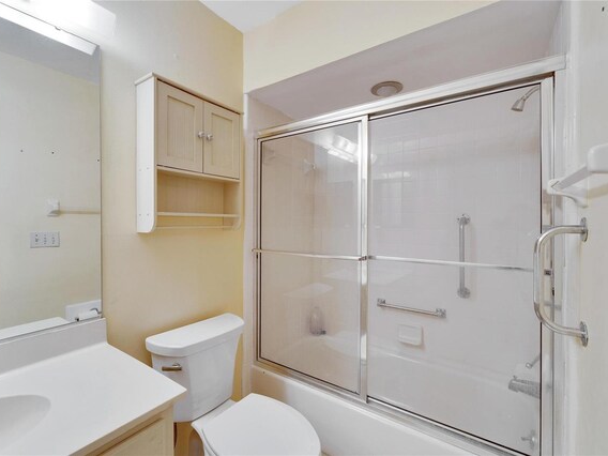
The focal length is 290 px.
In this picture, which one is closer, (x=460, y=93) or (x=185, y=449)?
(x=460, y=93)

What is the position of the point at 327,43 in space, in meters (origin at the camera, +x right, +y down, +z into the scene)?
(0.12, -0.98, 1.53)

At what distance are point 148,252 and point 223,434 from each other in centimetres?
88

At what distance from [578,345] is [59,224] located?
1859 millimetres

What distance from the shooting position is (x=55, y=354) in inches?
43.2

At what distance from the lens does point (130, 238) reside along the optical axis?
1.34 m

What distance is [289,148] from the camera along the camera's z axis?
1980mm

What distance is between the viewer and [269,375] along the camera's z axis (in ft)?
6.16

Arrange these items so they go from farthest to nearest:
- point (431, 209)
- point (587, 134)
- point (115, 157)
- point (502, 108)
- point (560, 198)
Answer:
point (431, 209) → point (502, 108) → point (115, 157) → point (560, 198) → point (587, 134)

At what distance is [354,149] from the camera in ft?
5.65

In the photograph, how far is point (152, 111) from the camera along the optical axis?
1.28 metres

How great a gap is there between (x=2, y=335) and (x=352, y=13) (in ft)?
6.46

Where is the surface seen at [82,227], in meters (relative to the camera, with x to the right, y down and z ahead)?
(-0.89, 0.00, 1.19)

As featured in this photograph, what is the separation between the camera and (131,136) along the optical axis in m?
1.34

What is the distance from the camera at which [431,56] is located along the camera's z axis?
1467 mm

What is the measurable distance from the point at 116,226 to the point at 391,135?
1685 mm

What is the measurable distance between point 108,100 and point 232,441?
152 centimetres

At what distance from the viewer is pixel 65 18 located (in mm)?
1145

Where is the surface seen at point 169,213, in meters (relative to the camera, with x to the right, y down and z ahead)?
(-0.62, -0.07, 1.35)

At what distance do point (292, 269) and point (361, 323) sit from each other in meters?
0.63

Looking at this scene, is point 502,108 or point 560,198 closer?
point 560,198

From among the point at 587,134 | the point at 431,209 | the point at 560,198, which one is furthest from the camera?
the point at 431,209

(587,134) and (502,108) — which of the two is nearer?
(587,134)
